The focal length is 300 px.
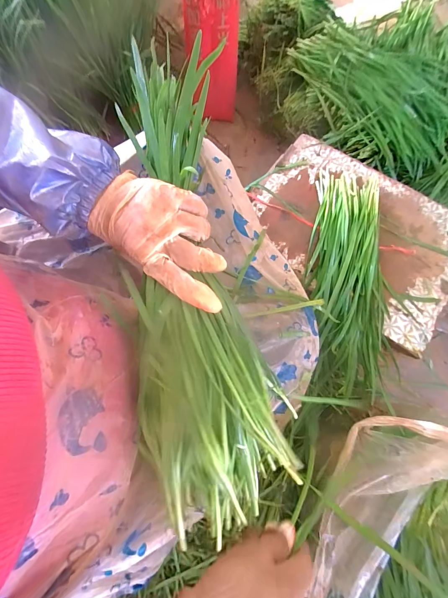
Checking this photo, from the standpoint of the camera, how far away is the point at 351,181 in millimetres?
602

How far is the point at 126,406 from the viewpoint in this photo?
0.933 ft

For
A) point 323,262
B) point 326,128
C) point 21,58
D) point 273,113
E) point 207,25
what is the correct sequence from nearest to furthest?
point 323,262, point 21,58, point 207,25, point 326,128, point 273,113

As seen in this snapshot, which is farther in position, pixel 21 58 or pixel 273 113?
pixel 273 113

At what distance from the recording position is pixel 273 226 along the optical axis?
2.012ft

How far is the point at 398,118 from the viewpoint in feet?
2.327

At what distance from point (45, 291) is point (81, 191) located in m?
0.099

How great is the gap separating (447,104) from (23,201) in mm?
957

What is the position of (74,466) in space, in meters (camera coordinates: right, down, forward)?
(-0.119, 0.133, 0.237)

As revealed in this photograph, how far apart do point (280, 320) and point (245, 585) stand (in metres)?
0.262

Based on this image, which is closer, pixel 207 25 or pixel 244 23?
pixel 207 25

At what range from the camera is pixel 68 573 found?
246mm

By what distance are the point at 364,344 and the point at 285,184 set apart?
355 millimetres

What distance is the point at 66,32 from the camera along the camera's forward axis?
621 millimetres

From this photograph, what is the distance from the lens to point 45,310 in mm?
265

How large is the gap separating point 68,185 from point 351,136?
72.3 cm

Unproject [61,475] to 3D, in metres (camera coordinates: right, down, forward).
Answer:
(-0.122, 0.132, 0.224)

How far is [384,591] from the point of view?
38.7 cm

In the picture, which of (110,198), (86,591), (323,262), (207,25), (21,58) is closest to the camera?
(110,198)

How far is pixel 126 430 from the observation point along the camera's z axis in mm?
278

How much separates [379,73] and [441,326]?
0.651 m

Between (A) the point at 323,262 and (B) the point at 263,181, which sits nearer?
(A) the point at 323,262

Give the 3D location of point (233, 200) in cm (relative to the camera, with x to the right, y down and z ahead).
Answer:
(1.4, -15.0, 45.5)
